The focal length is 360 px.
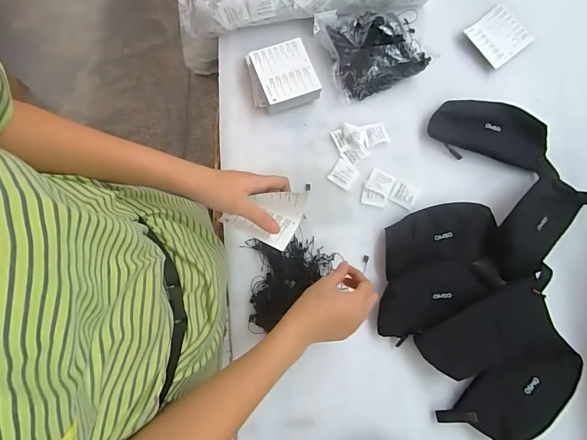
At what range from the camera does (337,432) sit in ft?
1.653

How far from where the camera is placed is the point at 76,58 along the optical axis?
1.510 meters

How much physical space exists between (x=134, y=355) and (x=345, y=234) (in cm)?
36.2

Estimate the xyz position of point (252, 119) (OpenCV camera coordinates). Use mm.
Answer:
(-70, -171, 605)

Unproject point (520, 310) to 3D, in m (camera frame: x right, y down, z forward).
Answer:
(0.324, 0.129, 0.530)

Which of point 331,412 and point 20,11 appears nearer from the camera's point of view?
point 331,412

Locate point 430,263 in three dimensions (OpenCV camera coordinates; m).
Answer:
(0.208, 0.066, 0.555)

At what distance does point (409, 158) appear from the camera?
608 millimetres

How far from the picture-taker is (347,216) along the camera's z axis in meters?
0.580

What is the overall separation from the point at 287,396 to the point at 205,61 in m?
1.290

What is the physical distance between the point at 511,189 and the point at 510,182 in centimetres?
1.4

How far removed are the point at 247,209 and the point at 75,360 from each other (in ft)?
0.729

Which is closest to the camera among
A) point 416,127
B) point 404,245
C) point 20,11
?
point 404,245

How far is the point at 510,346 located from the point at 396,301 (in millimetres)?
166

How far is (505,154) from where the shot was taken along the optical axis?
61.1cm

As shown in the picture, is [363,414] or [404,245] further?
[404,245]

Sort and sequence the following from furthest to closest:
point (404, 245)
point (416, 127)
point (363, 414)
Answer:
point (416, 127), point (404, 245), point (363, 414)

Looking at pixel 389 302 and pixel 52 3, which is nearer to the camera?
pixel 389 302

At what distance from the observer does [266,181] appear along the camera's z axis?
43.0cm

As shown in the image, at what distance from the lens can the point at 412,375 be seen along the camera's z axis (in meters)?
0.524

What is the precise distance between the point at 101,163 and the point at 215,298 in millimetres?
183

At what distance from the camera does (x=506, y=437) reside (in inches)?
19.81

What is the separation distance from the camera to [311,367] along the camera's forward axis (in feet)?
1.784
